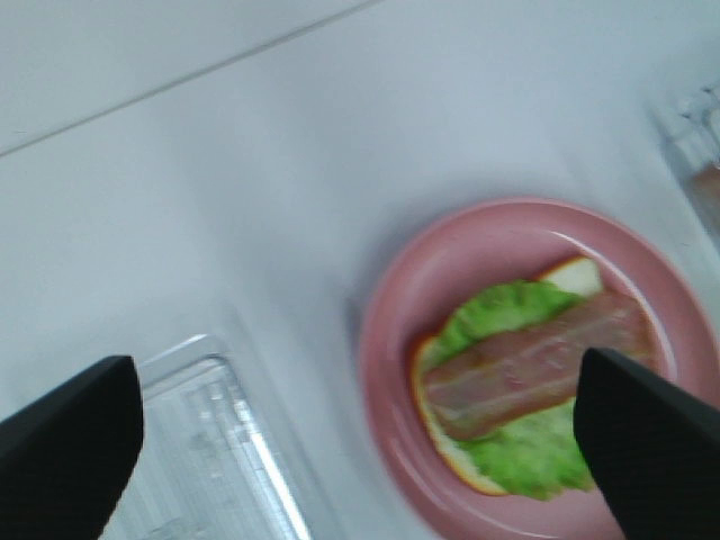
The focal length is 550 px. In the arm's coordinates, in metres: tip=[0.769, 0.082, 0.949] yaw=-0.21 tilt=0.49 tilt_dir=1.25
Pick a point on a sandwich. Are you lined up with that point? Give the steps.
Sandwich: pixel (493, 377)
Spot straight below the gripper: (328, 342)
Error right in the image ≈ 0.090 m
Error up in the image ≈ -0.016 m
Image right, in the arm's axes = (cos(yaw), sin(yaw)) = (cos(-0.21), sin(-0.21)) = (0.978, -0.208)
Image up, in the arm's axes = (-sin(yaw), cos(yaw)) = (0.208, 0.978)
Move = error right × image right + error up × image up = 0.090 × (0.978, -0.208) + (-0.016) × (0.208, 0.978) = (0.085, -0.034) m
New position = tip + move = (0.769, 0.082) + (0.085, -0.034) = (0.854, 0.048) m
Distance to move = √(0.085² + (-0.034)²) = 0.092 m
Lined up (within 0.02 m)? 0.092 ≥ 0.02, so no
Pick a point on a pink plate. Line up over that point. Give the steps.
Pink plate: pixel (511, 239)
Spot straight below the gripper: (328, 342)
Error right in the image ≈ 0.110 m
Error up in the image ≈ 0.064 m
Image right, in the arm's axes = (cos(yaw), sin(yaw)) = (cos(-0.21), sin(-0.21)) = (0.978, -0.208)
Image up, in the arm's axes = (-sin(yaw), cos(yaw)) = (0.208, 0.978)
Move = error right × image right + error up × image up = 0.110 × (0.978, -0.208) + 0.064 × (0.208, 0.978) = (0.121, 0.040) m
New position = tip + move = (0.769, 0.082) + (0.121, 0.040) = (0.890, 0.122) m
Distance to move = √(0.121² + 0.040²) = 0.127 m
Already lined up (within 0.02 m)? 0.127 ≥ 0.02, so no
